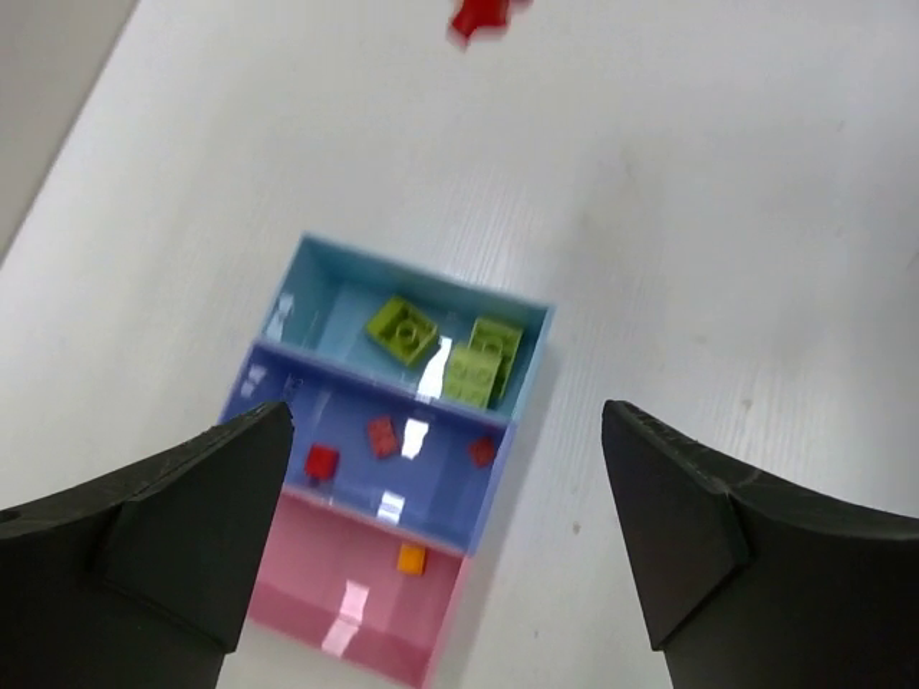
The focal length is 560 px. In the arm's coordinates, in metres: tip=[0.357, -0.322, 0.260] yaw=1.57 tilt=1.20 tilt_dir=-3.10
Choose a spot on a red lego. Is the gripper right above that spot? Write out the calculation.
Red lego: at (320, 467)
Where the gripper would land: (488, 483)
Gap right in the picture: about -0.109 m
Gap up in the picture: about 0.011 m
Picture right, in the arm's axes = (cos(yaw), sin(yaw)) = (cos(1.57), sin(1.57)) = (0.001, 1.000)
Picture up, in the arm's axes = (-sin(yaw), cos(yaw)) = (-1.000, 0.001)
Move = gap right * picture right + gap up * picture up = -0.109 * (0.001, 1.000) + 0.011 * (-1.000, 0.001) = (-0.011, -0.109) m
New position = tip + move = (0.357, -0.322) + (-0.011, -0.109) = (0.346, -0.431) m
Distance to move = sqrt((-0.011)^2 + (-0.109)^2) = 0.110 m
Lined up (within 0.02 m)? 0.110 >= 0.02, so no
